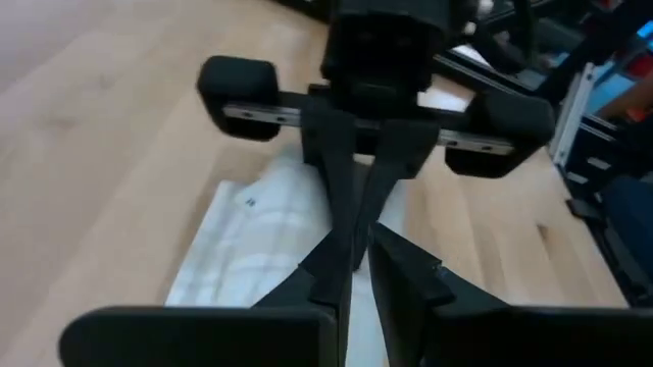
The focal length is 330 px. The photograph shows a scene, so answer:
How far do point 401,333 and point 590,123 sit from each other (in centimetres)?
67.8

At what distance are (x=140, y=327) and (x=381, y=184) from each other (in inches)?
5.83

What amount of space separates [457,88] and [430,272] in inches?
19.49

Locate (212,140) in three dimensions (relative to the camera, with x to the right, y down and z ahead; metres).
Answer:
(-0.091, -0.037, 0.257)

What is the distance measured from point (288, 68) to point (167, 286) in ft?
0.85

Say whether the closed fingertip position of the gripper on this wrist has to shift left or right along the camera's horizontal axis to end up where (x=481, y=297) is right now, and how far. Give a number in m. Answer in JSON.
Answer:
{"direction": "right", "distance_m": 0.018}

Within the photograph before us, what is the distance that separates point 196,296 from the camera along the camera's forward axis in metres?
0.18

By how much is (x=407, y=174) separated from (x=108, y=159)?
190 millimetres

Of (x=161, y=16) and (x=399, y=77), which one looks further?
(x=161, y=16)

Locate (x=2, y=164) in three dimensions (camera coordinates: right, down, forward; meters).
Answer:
(-0.187, -0.013, 0.187)

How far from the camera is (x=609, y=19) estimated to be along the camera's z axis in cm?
44.7

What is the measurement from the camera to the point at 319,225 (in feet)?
0.59

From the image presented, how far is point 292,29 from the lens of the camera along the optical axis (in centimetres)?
41.8

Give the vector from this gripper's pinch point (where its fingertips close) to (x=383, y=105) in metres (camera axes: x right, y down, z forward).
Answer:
(0.019, -0.064, 0.071)

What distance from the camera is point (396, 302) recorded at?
3.10 inches

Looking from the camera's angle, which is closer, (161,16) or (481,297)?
(481,297)

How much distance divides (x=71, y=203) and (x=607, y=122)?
77.6 centimetres

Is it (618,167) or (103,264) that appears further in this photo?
(618,167)

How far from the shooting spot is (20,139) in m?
0.20

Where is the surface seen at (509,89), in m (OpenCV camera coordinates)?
(0.296, -0.161, 0.539)

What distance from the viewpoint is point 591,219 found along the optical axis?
0.40 metres

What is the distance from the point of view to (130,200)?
0.664ft

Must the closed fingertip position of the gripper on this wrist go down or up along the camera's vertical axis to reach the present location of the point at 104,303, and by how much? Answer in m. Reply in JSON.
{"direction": "down", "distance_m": 0.039}

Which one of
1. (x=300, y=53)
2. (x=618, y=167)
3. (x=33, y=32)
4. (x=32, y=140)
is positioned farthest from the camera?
(x=618, y=167)

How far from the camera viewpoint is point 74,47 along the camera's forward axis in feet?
0.86

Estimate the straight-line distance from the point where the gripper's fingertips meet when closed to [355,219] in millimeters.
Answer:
59

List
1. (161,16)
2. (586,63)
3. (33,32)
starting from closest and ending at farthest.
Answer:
(33,32), (161,16), (586,63)
